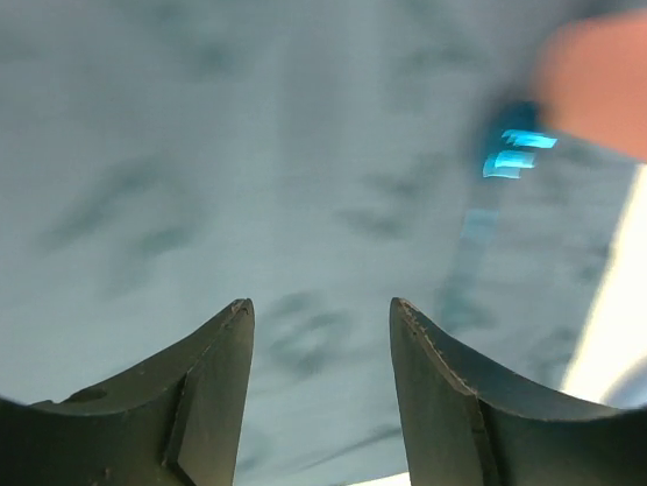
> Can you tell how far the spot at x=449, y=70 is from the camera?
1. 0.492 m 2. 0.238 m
2
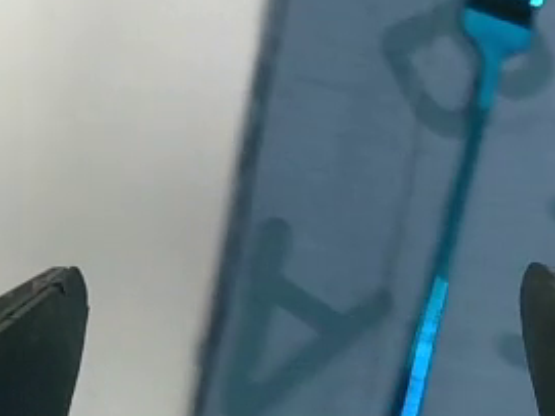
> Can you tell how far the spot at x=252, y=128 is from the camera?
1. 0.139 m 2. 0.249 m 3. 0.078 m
2
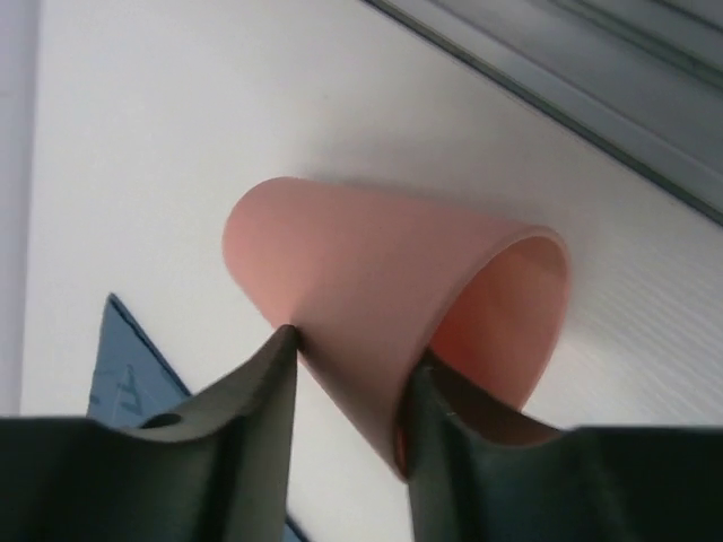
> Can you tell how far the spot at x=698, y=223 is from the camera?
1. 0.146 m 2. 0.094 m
1
